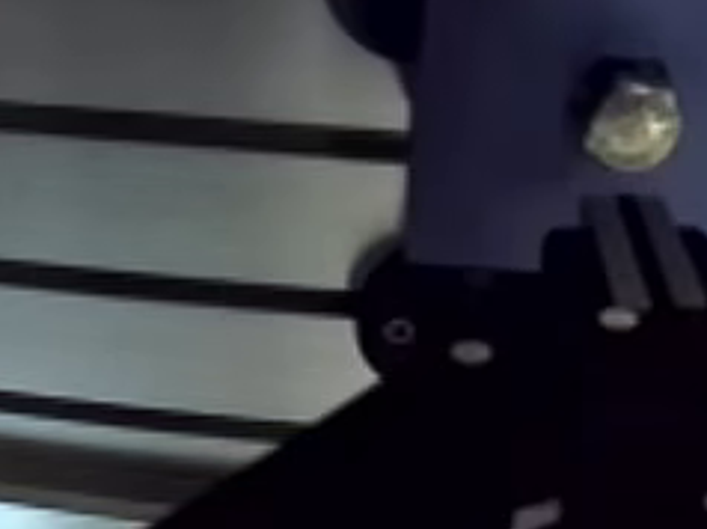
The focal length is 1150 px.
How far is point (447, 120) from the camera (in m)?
0.205
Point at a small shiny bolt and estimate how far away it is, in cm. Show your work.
Location: (640, 120)
Endpoints: (612, 167), (664, 80)
Span in pixels = √((664 − 612)² + (167 − 80)²) = 101 px
Real span ≈ 1.8 cm
Depth = focal length × real span ÷ span in pixels = 1150 × 1.8 ÷ 101 = 20.5 cm
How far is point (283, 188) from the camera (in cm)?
29.4
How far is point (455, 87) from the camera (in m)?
0.202
